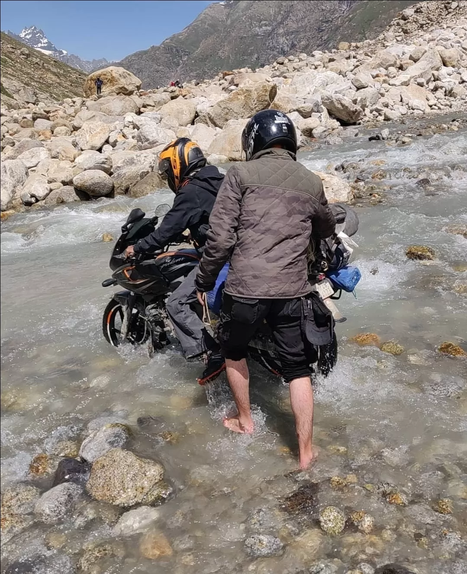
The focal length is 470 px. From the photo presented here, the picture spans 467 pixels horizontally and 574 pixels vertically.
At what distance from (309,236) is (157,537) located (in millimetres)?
2227

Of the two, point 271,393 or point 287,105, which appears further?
point 287,105

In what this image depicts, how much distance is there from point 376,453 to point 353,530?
81 cm

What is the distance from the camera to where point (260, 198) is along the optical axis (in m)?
3.16

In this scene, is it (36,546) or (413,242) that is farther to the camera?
(413,242)

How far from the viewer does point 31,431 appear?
3.11 metres

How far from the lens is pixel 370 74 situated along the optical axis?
25.1 metres

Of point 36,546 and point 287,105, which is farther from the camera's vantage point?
point 287,105

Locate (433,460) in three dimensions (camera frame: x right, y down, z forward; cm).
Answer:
(145, 126, 344)

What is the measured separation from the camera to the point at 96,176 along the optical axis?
13953 mm

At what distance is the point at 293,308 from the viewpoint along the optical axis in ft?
11.0

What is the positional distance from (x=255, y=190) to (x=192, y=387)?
2411mm

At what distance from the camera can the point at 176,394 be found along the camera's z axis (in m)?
4.71

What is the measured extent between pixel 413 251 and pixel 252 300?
17.3 ft

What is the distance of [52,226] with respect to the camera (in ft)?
35.6

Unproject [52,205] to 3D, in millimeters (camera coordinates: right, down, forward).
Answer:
(-5150, -2311, 13469)

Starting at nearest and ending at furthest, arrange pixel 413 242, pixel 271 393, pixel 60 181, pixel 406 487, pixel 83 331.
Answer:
1. pixel 406 487
2. pixel 271 393
3. pixel 83 331
4. pixel 413 242
5. pixel 60 181

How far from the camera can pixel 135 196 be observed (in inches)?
547

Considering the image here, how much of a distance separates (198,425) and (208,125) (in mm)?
18354

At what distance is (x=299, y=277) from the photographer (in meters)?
3.33

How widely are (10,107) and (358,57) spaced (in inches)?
869

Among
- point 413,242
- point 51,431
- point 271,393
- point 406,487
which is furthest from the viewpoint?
point 413,242

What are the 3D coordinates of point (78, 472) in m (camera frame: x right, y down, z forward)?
(-1.14, 1.36, 3.47)
